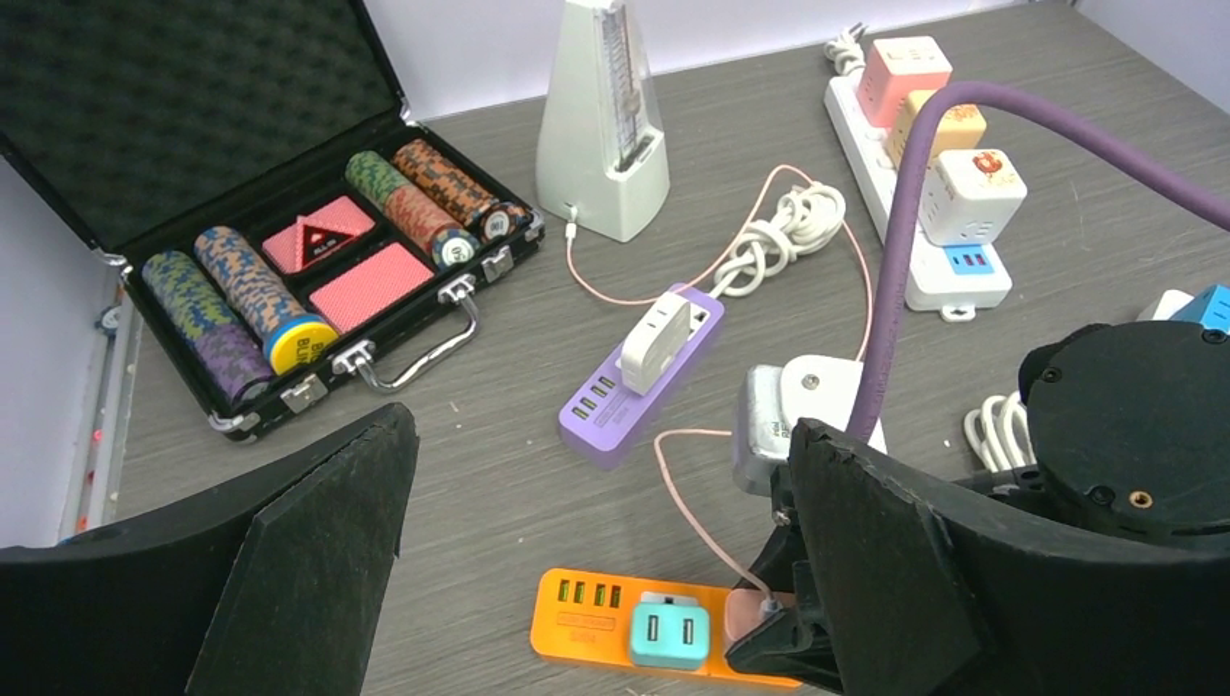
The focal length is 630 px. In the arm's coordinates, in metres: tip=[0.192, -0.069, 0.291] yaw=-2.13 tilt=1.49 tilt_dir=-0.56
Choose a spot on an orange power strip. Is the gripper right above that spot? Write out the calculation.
Orange power strip: pixel (586, 601)
Spot straight below the gripper: (617, 640)
Offset right in the image ≈ -0.018 m
Offset up in the image ≈ 0.022 m
Image right, in the arm's axes = (cos(yaw), sin(yaw)) = (cos(-2.13), sin(-2.13)) = (-0.531, -0.848)
Image up, in the arm's axes = (-sin(yaw), cos(yaw)) = (0.848, -0.531)
Move = offset right * image right + offset up * image up = -0.018 * (-0.531, -0.848) + 0.022 * (0.848, -0.531) = (0.028, 0.004) m
Target = tip + move = (0.192, -0.069) + (0.028, 0.004) = (0.220, -0.065) m
Length of the move = sqrt(0.028^2 + 0.004^2) = 0.028 m
Lined up (within 0.02 m)? 0.028 >= 0.02, so no
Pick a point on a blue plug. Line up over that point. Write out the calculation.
Blue plug: pixel (667, 645)
Spot straight below the gripper: (617, 640)
Offset right in the image ≈ 0.026 m
Offset up in the image ≈ -0.011 m
Image right, in the arm's axes = (cos(yaw), sin(yaw)) = (cos(-2.13), sin(-2.13)) = (-0.531, -0.848)
Image up, in the arm's axes = (-sin(yaw), cos(yaw)) = (0.848, -0.531)
Move = offset right * image right + offset up * image up = 0.026 * (-0.531, -0.848) + (-0.011) * (0.848, -0.531) = (-0.023, -0.016) m
Target = tip + move = (0.192, -0.069) + (-0.023, -0.016) = (0.169, -0.085) m
Length of the move = sqrt((-0.023)^2 + (-0.016)^2) = 0.028 m
Lined up to begin with (within 0.02 m)? 0.028 >= 0.02, so no
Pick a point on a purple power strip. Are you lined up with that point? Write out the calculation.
Purple power strip: pixel (608, 413)
Spot straight below the gripper: (617, 640)
Offset right in the image ≈ -0.006 m
Offset up in the image ≈ 0.147 m
Image right, in the arm's axes = (cos(yaw), sin(yaw)) = (cos(-2.13), sin(-2.13)) = (-0.531, -0.848)
Image up, in the arm's axes = (-sin(yaw), cos(yaw)) = (0.848, -0.531)
Move = offset right * image right + offset up * image up = -0.006 * (-0.531, -0.848) + 0.147 * (0.848, -0.531) = (0.128, -0.073) m
Target = tip + move = (0.192, -0.069) + (0.128, -0.073) = (0.320, -0.142) m
Length of the move = sqrt(0.128^2 + (-0.073)^2) = 0.147 m
Lined up (within 0.02 m)? 0.147 >= 0.02, so no
